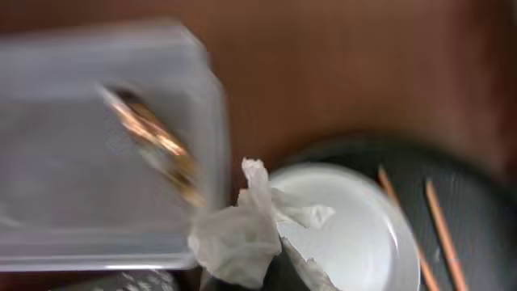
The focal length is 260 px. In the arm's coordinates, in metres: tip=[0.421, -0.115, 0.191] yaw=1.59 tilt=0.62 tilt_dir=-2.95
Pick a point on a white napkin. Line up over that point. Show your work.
White napkin: at (234, 259)
Going straight down, the gripper lands at: (279, 203)
Offset right in the image ≈ -0.002 m
Offset up in the image ≈ 0.000 m
Image right, in the arm's axes = (cos(yaw), sin(yaw)) = (cos(1.59), sin(1.59)) = (-0.019, 1.000)
Image up, in the arm's axes = (-sin(yaw), cos(yaw)) = (-1.000, -0.019)
Move = offset right × image right + offset up × image up = -0.002 × (-0.019, 1.000) + 0.000 × (-1.000, -0.019) = (0.000, -0.002) m
Target = tip + move = (0.421, -0.115) + (0.000, -0.002) = (0.421, -0.117) m
Length of the move = √(0.000² + (-0.002)²) = 0.002 m
Lined up before moving (within 0.02 m)? 0.002 < 0.02, so yes
